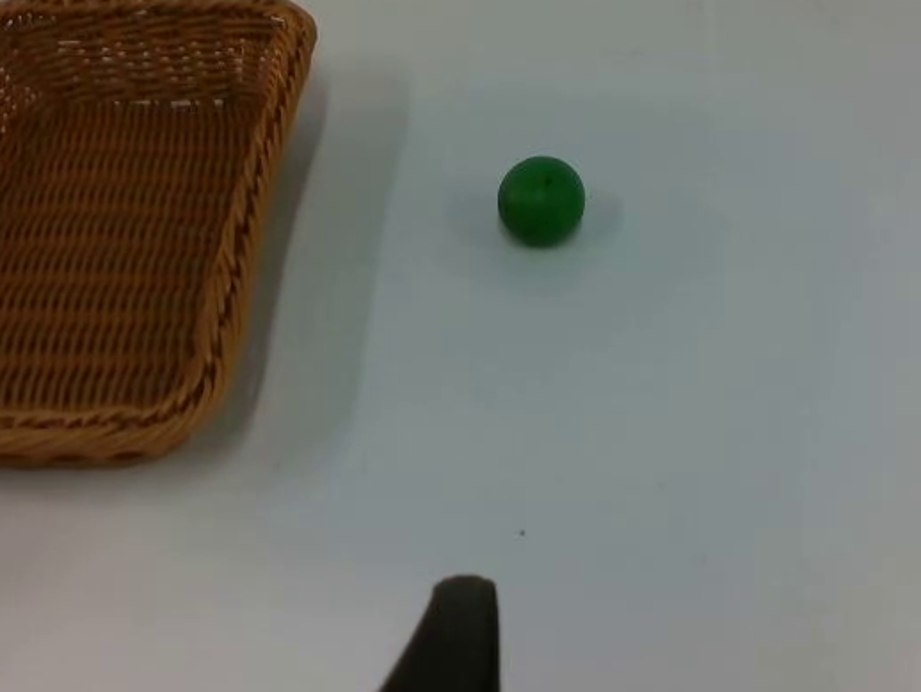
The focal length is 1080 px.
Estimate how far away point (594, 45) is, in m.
0.66
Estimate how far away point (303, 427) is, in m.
0.48
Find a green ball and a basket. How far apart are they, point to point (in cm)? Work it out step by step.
Green ball: pixel (541, 200), depth ≈ 53.0 cm
Basket: pixel (267, 116), depth ≈ 53.0 cm
Gap across the image ≈ 13.9 cm
Depth gap = 53.0 - 53.0 = 0.0 cm
Distance = sqrt(gap across the image^2 + depth gap^2) = sqrt(13.9^2 + 0.0^2) = 13.9 cm
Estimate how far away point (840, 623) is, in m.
0.41
